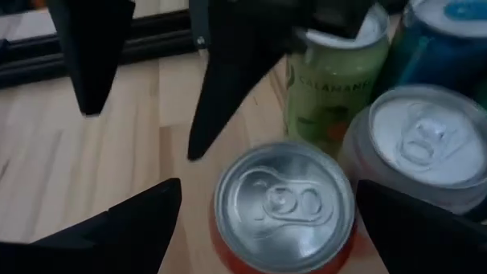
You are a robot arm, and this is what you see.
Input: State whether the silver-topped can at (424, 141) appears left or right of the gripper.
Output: Right
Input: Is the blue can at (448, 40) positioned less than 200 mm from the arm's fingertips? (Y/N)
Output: Y
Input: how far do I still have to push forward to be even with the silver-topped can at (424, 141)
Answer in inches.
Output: Around 0.4 in
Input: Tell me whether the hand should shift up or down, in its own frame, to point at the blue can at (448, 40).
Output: Up
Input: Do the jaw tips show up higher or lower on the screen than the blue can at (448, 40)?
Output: Lower
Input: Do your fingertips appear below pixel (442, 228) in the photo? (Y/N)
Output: N
